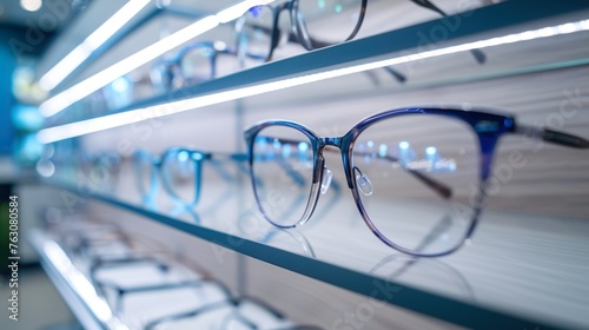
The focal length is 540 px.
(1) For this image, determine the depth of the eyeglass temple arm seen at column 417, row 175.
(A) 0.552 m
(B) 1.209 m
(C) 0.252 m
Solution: C
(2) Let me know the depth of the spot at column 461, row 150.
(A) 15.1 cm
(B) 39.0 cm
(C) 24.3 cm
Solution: C
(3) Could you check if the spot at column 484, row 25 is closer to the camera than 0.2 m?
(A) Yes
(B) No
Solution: A
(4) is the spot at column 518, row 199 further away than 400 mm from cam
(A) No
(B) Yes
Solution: A
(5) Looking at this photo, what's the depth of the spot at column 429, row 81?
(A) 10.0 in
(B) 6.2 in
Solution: A
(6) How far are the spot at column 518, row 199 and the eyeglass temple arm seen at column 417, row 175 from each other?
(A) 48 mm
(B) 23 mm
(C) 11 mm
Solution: A
